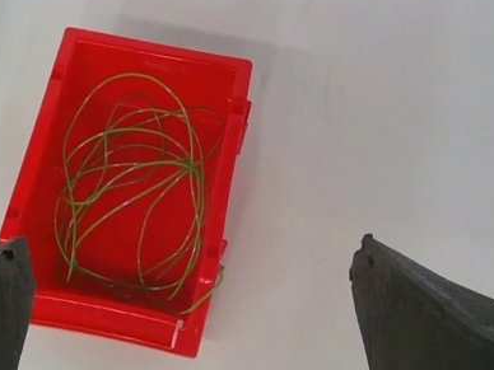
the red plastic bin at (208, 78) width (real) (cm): 11.8
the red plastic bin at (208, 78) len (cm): 17.8
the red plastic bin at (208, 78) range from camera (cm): 34.9
